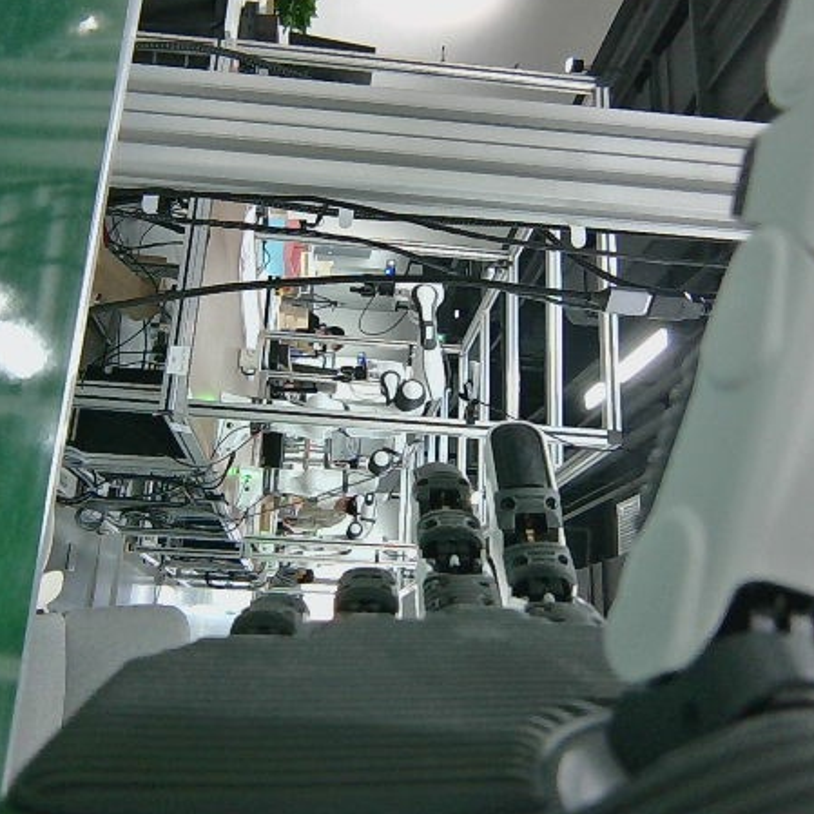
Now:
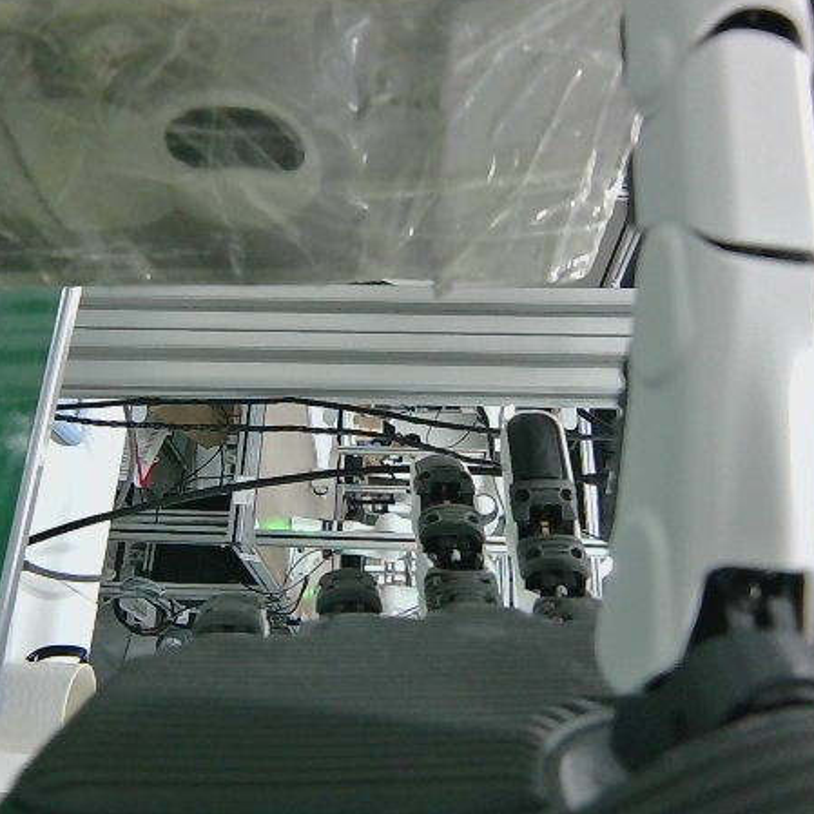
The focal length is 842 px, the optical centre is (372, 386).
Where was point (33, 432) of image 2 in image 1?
[104, 156]
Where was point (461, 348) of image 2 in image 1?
[482, 157]
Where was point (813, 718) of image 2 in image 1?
on the gripper
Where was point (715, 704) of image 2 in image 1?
on the gripper
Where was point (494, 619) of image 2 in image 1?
on the gripper
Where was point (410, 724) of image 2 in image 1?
on the gripper
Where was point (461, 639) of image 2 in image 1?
on the gripper
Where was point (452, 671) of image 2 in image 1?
on the gripper
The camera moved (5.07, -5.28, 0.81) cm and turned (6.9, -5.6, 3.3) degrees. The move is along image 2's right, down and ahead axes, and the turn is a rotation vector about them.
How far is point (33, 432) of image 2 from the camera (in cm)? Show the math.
Same point in image 1: (104, 156)
Lens distortion: small
With the camera's turn undone = (104, 156) rotated by (-6.9, 5.6, -3.3) degrees = (188, 279)
Shift in x = 188 − 33 = 155 px
Pixels from centre = 188 − 372 = -184 px
Depth = (focal length × move right − pixels from centre × move ahead) / shift = (842 × 5.07 − (-184) × 0.81) / 155 = (4268.94 − (-149.04)) / 155 = 4417.98 / 155 = 28.5 cm
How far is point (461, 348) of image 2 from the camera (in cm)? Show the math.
Same point in image 1: (482, 157)
Lens distortion: small
With the camera's turn undone = (482, 157) rotated by (-6.9, 5.6, -3.3) degrees = (553, 252)
Shift in y = 252 − 348 = -96 px
Pixels from centre = 252 − 386 = -134 px
Depth = (focal length × move down − pixels from centre × move ahead) / shift = (842 × (-5.28) − (-134) × 0.81) / (-96) = (-4445.76 − (-108.54)) / (-96) = -4337.22 / (-96) = 45.2 cm
